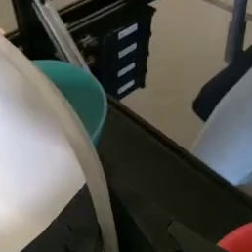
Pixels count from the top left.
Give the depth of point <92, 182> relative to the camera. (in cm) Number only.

8.0

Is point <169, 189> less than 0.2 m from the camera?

no

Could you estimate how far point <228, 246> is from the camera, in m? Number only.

0.223

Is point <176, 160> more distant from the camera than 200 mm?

yes

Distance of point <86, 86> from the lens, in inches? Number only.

13.2

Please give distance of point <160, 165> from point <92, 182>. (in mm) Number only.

271

